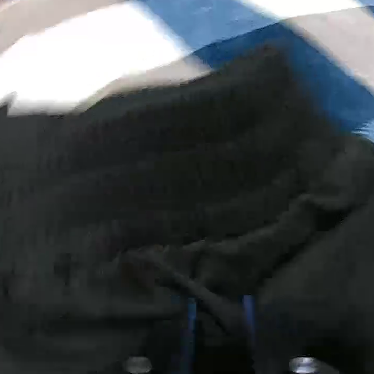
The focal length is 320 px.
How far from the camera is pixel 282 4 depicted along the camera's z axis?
13.75 inches

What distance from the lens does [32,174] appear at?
0.18 metres

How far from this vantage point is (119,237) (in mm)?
160

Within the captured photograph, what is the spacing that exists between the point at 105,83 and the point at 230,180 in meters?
0.14

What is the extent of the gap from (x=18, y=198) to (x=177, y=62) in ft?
0.56

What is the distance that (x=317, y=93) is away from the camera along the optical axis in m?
0.26

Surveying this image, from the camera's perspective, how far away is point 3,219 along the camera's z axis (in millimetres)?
169

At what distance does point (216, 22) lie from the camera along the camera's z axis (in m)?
0.31

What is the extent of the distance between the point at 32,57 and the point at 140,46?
106 mm

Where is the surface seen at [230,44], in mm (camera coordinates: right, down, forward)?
(39, -137, 288)

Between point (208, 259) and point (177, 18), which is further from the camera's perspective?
point (177, 18)

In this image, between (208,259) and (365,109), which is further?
(365,109)

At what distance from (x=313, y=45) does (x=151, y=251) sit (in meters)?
0.28

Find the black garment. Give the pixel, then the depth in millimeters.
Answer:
[64,217], 166 millimeters

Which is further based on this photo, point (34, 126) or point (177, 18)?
point (177, 18)

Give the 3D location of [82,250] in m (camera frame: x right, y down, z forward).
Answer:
(-0.054, 0.031, 0.157)

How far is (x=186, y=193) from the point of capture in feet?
0.56

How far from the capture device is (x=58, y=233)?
16.2cm
